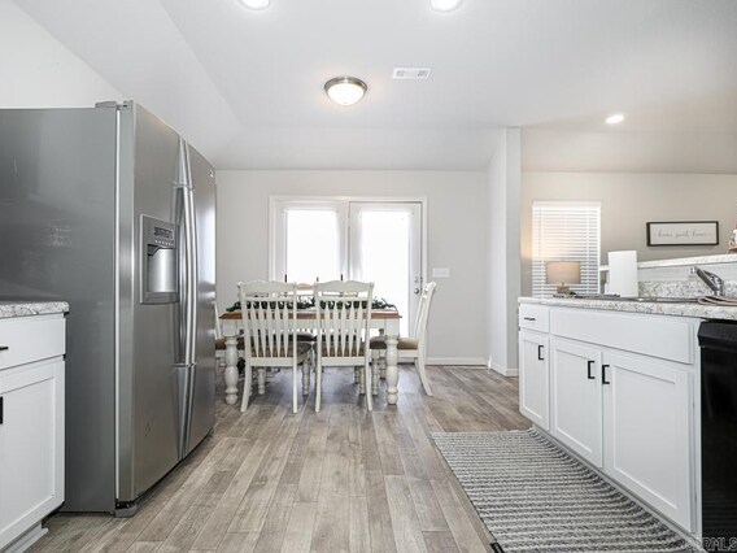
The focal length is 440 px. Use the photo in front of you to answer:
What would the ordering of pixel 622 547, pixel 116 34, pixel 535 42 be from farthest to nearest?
pixel 535 42, pixel 116 34, pixel 622 547

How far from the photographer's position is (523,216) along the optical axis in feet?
18.8

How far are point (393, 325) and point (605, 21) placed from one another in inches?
101

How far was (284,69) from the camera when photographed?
358 centimetres

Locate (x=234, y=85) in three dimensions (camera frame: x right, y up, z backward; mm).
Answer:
(-1194, 1697, -3861)

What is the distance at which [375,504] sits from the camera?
75.7 inches

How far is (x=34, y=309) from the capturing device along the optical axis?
4.82 feet

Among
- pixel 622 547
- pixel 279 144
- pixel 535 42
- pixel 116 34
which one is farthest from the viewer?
pixel 279 144

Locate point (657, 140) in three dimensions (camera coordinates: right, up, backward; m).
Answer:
(3.39, 1.60, -5.32)

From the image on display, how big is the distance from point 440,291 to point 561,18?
325 cm

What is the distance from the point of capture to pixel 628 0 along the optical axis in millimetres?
2786

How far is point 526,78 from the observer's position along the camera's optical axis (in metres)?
3.79

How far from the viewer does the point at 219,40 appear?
3107 mm

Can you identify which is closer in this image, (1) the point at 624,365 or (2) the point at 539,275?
(1) the point at 624,365

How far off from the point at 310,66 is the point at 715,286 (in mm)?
3062

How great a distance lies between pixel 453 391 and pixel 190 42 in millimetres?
3578

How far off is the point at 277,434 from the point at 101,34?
2.68m

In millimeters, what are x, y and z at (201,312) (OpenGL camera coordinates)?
(-938, -201, -2438)

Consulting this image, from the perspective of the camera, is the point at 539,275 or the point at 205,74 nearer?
the point at 205,74

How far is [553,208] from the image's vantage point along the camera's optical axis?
5.72 m

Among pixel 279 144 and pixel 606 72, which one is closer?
pixel 606 72

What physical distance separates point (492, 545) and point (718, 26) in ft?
12.0

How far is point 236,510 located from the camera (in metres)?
1.84
